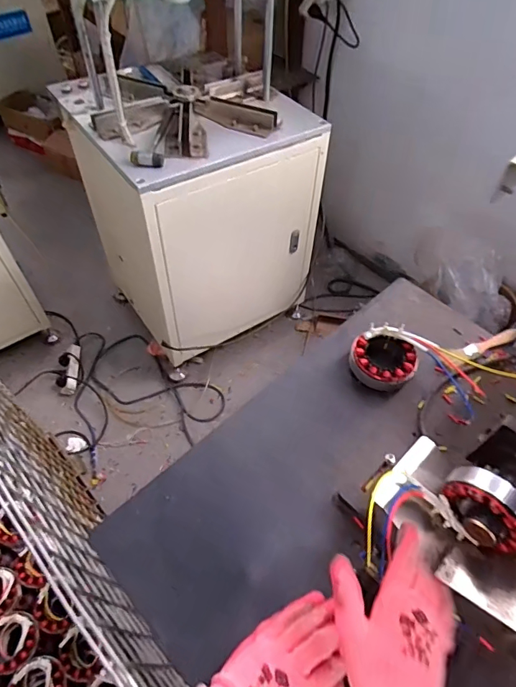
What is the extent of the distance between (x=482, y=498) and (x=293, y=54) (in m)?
1.51

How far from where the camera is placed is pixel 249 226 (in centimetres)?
123.2

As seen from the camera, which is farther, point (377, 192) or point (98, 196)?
point (377, 192)

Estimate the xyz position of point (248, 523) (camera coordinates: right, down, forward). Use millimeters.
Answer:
(-10, 203, 501)

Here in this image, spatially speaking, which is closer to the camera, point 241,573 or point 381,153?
point 241,573

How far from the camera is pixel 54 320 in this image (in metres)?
1.60

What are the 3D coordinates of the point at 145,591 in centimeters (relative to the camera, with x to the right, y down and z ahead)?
(-11.7, 25.8, 46.3)

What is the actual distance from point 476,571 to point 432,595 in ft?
0.38

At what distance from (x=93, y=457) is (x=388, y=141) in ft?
4.96

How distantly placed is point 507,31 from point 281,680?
1.69 metres

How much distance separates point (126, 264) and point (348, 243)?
97.4cm

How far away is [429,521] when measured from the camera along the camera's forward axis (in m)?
0.49

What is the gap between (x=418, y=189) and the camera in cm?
170.2

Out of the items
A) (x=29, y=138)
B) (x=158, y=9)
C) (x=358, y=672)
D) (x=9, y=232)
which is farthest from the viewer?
(x=29, y=138)

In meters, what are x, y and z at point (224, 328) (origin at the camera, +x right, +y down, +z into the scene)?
(-0.113, -0.051, 1.482)

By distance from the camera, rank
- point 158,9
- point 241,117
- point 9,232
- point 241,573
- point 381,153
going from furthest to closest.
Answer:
1. point 381,153
2. point 158,9
3. point 9,232
4. point 241,117
5. point 241,573

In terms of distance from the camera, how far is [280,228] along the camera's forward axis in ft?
4.27

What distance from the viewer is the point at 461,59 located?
4.646ft

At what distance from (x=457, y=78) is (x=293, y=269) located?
819 millimetres

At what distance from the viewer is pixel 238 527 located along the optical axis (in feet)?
1.64

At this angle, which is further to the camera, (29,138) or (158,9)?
(29,138)

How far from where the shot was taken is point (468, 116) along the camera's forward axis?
1499 mm

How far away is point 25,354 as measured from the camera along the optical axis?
5.043 ft
